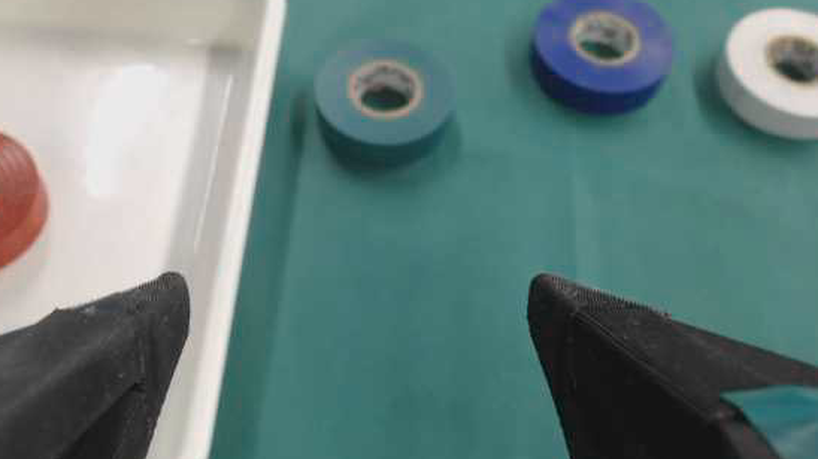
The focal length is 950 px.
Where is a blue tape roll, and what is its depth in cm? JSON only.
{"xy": [602, 49], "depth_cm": 51.4}
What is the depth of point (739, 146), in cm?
49.3
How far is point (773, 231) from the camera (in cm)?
46.6
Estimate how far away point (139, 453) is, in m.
0.141
